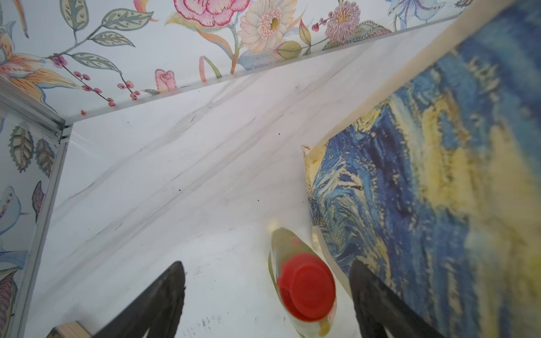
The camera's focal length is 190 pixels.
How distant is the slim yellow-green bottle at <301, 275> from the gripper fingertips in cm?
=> 1.7 centimetres
